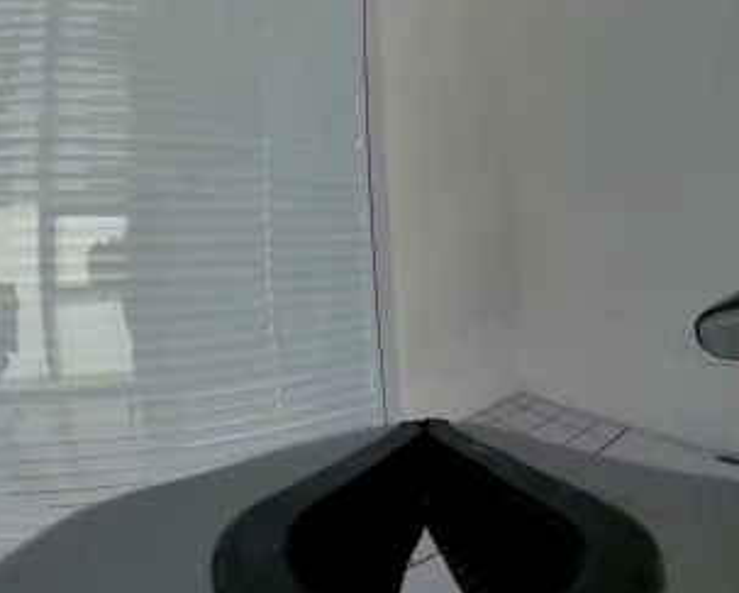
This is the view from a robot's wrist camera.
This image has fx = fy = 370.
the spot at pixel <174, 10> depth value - 40.2 cm.
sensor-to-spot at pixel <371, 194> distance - 54.7 cm.
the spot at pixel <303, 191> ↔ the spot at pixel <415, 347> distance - 29.6 cm.
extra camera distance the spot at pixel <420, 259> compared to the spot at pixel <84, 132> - 19.8 cm.
